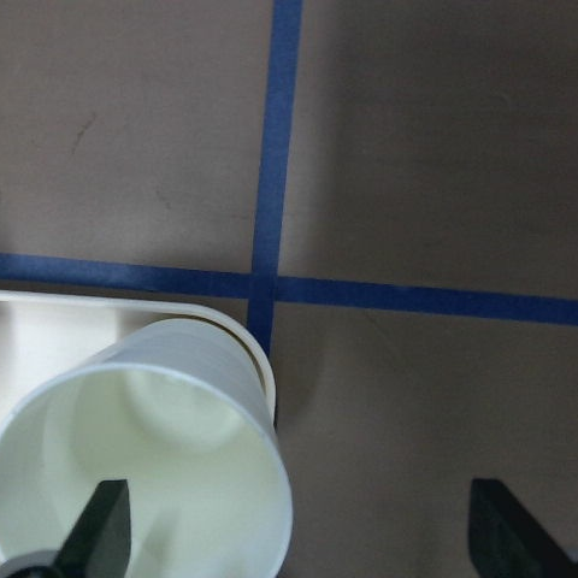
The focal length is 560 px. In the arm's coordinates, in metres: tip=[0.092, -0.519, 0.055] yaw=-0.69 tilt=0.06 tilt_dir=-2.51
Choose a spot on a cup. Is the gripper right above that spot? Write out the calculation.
Cup: at (164, 412)
Spot straight below the gripper: (296, 409)
Gap right in the image ≈ -0.052 m
Gap up in the image ≈ 0.001 m
Image right, in the arm's axes = (cos(yaw), sin(yaw)) = (cos(-0.69), sin(-0.69)) = (0.771, -0.637)
Image up, in the arm's axes = (-sin(yaw), cos(yaw)) = (0.637, 0.771)
Move = gap right · image right + gap up · image up = -0.052 · (0.771, -0.637) + 0.001 · (0.637, 0.771) = (-0.039, 0.034) m
Goal = tip + move = (0.092, -0.519) + (-0.039, 0.034) = (0.053, -0.485) m
Distance to move = √((-0.039)² + 0.034²) = 0.052 m
Lined up (within 0.02 m)? 0.052 ≥ 0.02, so no
